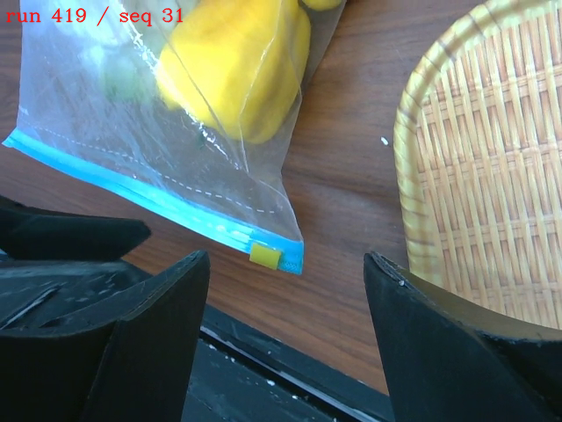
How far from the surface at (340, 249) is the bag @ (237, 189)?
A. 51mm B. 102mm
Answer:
B
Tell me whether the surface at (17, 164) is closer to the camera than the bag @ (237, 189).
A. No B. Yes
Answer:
A
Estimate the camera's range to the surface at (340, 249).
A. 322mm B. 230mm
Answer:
B
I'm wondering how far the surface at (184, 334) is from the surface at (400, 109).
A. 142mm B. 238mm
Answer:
A
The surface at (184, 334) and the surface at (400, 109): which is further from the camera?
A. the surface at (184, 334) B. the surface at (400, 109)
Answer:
B
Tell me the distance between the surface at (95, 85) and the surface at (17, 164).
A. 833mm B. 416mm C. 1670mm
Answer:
B
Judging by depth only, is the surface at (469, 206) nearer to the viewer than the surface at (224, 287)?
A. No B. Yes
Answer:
B
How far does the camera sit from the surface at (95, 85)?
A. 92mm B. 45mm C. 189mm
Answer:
C
